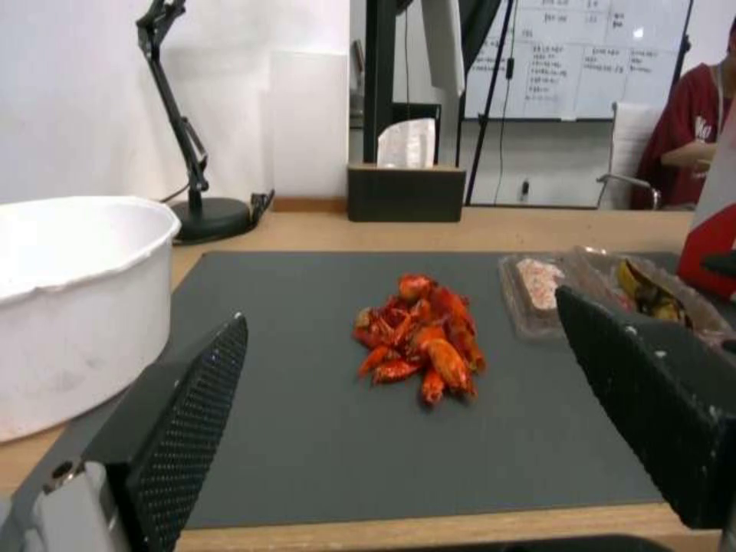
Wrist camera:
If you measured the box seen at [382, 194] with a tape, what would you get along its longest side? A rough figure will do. 225 mm
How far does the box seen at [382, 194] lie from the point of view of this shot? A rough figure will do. 713 mm
